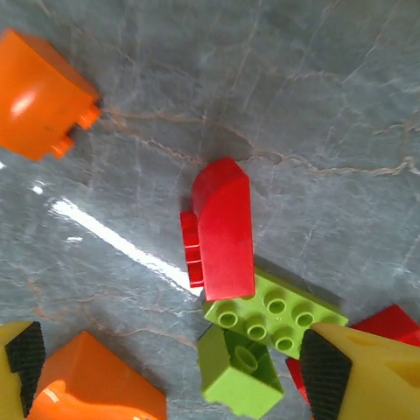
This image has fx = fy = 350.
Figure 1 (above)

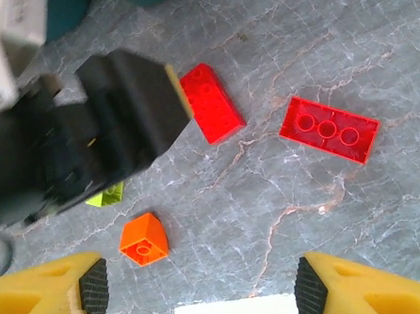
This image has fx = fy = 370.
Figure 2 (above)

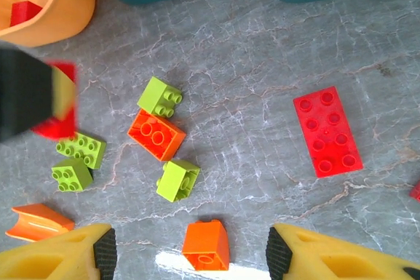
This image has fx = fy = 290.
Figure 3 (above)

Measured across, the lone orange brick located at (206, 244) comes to 1.6 in.
